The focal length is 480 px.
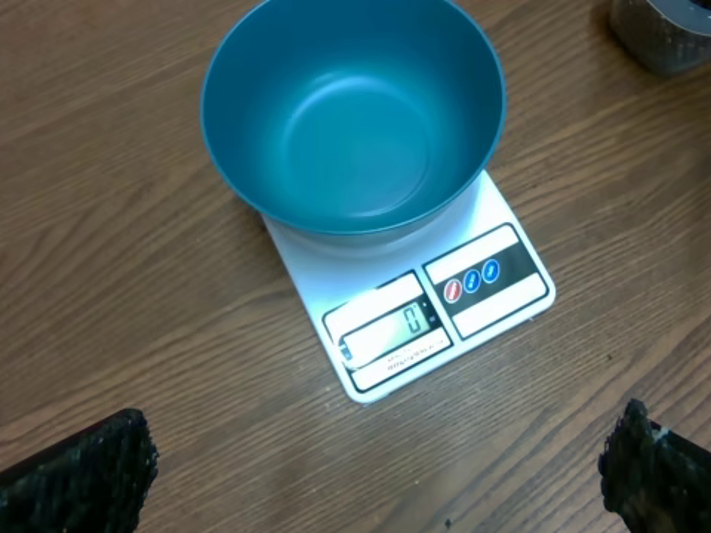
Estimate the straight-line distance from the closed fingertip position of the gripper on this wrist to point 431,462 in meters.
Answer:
0.225

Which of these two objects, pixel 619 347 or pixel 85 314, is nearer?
pixel 619 347

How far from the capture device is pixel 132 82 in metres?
0.408

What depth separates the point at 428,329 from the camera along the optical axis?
12.07 inches

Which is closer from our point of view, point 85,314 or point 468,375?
point 468,375

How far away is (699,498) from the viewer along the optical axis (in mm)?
68

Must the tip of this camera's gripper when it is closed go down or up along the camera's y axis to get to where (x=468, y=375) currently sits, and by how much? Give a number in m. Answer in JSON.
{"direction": "down", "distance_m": 0.038}

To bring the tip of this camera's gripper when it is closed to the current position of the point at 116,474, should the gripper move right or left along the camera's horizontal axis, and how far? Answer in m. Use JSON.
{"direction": "left", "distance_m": 0.048}

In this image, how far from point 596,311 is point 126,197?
35.1 cm

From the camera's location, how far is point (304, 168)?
32.4cm

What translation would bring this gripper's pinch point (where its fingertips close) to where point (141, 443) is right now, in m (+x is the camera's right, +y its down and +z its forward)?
(-0.047, 0.001, 0.001)

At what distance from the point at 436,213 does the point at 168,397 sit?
21.6cm

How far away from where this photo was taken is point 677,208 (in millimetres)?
333

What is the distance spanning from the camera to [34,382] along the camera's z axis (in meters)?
0.336

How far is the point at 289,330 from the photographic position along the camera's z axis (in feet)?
1.087

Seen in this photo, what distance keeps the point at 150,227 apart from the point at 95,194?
0.178 feet

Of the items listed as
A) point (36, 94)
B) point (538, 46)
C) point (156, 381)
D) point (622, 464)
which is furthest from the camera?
point (36, 94)

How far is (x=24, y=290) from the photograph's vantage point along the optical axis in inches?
14.09

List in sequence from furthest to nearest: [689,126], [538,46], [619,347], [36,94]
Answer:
1. [36,94]
2. [538,46]
3. [689,126]
4. [619,347]

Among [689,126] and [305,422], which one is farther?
[689,126]

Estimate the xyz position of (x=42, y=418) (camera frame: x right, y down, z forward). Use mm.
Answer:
(-205, 100, 328)

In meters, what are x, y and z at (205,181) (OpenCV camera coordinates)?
(-0.113, -0.065, 0.373)

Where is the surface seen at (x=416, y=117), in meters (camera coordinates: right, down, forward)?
(0.042, -0.102, 0.326)

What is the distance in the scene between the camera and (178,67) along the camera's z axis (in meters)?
0.409

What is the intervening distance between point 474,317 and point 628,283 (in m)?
0.115

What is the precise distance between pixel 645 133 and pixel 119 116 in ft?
1.359

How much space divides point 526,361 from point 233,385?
0.637 ft
